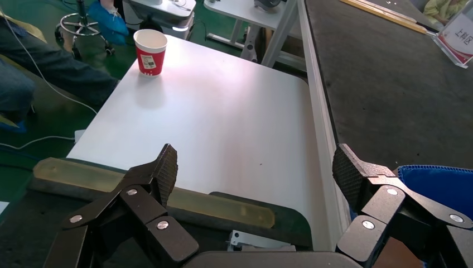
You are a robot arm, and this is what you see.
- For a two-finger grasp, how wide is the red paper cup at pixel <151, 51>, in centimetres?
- I'd estimate 7.5 cm.
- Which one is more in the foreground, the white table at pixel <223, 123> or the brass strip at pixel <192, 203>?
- Should be the brass strip.
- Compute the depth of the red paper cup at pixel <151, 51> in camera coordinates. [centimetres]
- The depth is 64.1 cm.
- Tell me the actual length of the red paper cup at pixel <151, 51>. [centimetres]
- 12.8 cm or so.
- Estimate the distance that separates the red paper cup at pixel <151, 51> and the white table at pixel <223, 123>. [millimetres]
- Best guess: 270 mm.
